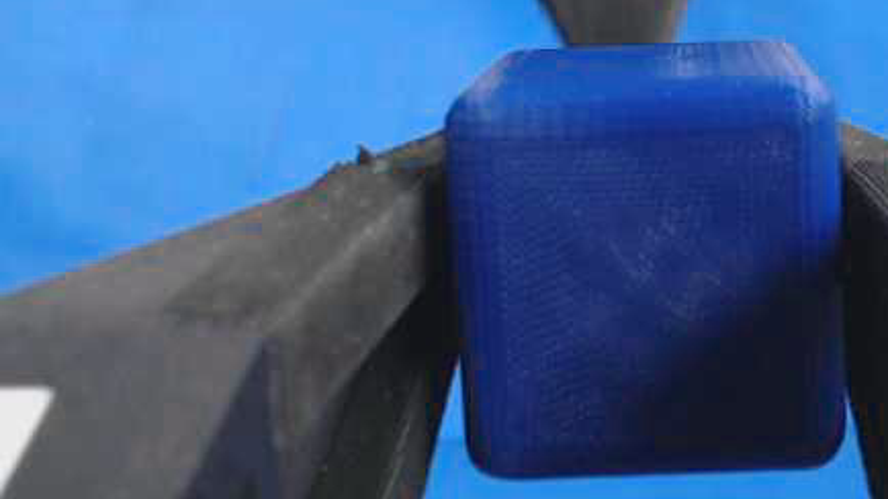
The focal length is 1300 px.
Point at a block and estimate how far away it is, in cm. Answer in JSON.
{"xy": [647, 191], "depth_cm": 11.5}
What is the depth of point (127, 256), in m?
0.108
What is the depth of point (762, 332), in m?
0.118
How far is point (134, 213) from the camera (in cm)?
54.2
